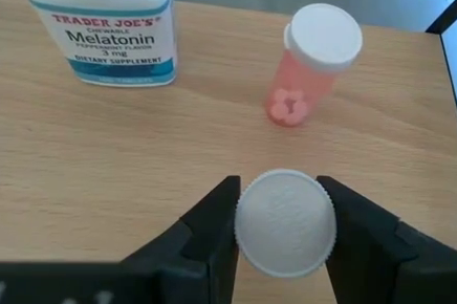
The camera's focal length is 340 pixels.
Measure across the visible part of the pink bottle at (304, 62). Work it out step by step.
Actual span ≈ 2.3 cm
Edge pixels: (285, 47), (332, 84)
Span in pixels = √((332 - 285)² + (84 - 47)²) = 60 px
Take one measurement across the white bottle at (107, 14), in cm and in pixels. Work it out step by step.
Actual span ≈ 4.9 cm
Edge pixels: (39, 14), (172, 14)
Span in pixels = 172 - 39 = 133 px
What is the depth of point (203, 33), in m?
0.19
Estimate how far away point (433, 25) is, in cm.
21.6
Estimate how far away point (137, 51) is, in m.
0.15
